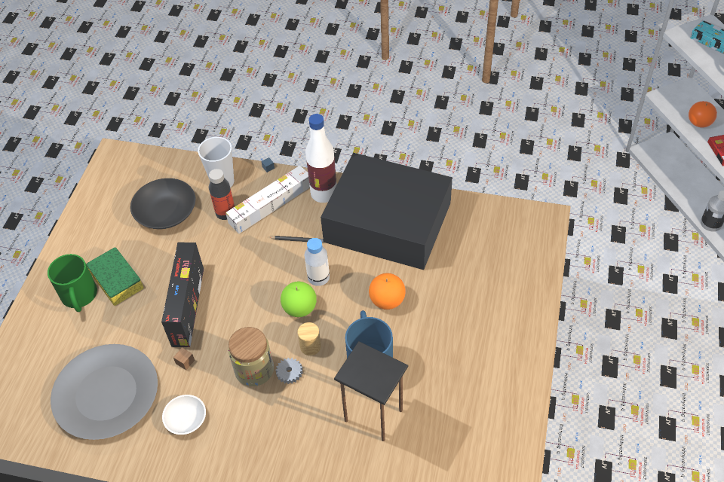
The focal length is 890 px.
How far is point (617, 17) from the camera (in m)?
3.343
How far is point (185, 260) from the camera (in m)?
1.774
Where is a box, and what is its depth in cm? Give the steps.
Position in the image: (182, 295)
Edge pixels: (173, 347), (192, 242)
Size in the image = √((192 - 173)² + (347 - 242)²) = 107 px
Physical size ≈ 21.2 cm
Depth = focal length · physical size / size in the image = 890 · 21.2 / 107 = 176.3 cm
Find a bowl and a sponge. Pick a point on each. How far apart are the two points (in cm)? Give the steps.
Bowl: at (163, 203), depth ≈ 198.4 cm
Sponge: at (115, 276), depth ≈ 182.9 cm
Gap across the image ≈ 16.8 cm
Depth gap = 198.4 - 182.9 = 15.5 cm
Distance = √(gap across the image² + depth gap²) = √(16.8² + 15.5²) = 22.9 cm
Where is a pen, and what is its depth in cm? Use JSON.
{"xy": [292, 239], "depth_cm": 190.6}
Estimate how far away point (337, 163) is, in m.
2.947
